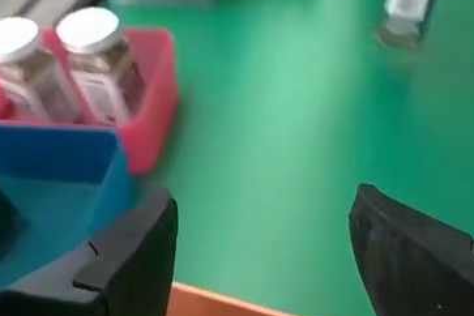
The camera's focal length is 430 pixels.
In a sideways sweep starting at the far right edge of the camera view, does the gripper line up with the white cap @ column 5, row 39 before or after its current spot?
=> after
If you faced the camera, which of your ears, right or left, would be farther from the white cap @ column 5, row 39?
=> left
